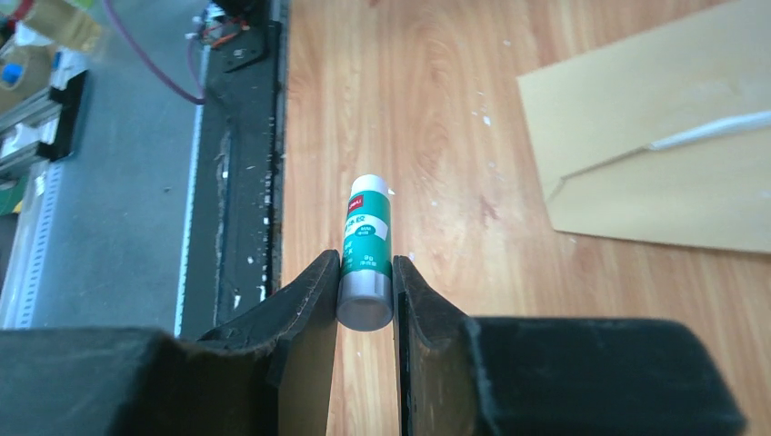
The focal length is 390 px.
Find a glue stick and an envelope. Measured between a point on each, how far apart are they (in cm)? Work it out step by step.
Glue stick: pixel (365, 303), depth ≈ 12.6 cm
Envelope: pixel (649, 111), depth ≈ 26.0 cm
Gap in the image plane ≈ 21.1 cm
Depth gap = 26.0 - 12.6 = 13.4 cm
Straight-line distance = sqrt(gap in the image plane^2 + depth gap^2) = sqrt(21.1^2 + 13.4^2) = 25.0 cm
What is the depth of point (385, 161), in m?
0.35
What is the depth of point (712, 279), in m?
0.23
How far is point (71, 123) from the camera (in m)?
0.67
